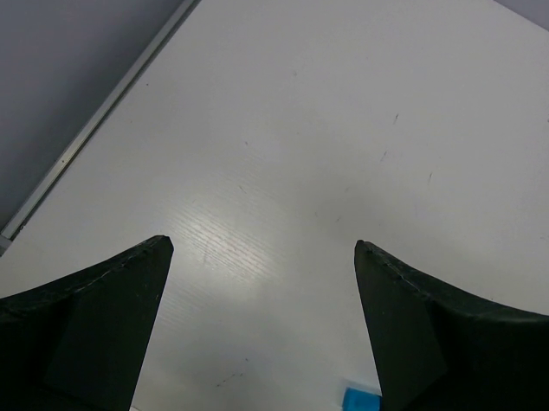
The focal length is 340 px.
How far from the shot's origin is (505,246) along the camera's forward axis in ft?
1.35

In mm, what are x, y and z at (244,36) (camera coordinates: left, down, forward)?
(39, -218, 439)

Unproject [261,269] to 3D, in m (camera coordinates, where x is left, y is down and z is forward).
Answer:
(0.014, 0.070, 0.372)

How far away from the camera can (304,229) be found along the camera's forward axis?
0.39 meters

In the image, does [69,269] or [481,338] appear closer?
[481,338]

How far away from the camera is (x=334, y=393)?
35.1 cm

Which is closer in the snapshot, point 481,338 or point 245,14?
point 481,338

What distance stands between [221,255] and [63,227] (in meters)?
0.17

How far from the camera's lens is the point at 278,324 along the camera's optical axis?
1.183 feet

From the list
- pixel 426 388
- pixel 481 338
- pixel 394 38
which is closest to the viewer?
pixel 481 338

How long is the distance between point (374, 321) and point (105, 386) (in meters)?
0.09

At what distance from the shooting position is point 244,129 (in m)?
0.41

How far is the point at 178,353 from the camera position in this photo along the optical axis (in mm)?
343

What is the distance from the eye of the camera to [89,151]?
381mm

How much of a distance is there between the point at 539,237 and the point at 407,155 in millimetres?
195

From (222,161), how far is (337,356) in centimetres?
25.0

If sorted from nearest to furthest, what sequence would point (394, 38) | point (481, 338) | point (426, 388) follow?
point (481, 338)
point (426, 388)
point (394, 38)

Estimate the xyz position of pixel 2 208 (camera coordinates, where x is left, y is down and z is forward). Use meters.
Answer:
(0.292, 0.004, 0.361)

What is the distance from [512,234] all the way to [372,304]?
15.53 inches

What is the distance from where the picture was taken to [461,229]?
16.17 inches

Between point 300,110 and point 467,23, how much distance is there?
0.29 meters

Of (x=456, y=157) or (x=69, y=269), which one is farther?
(x=456, y=157)

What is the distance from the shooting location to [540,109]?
0.47 m
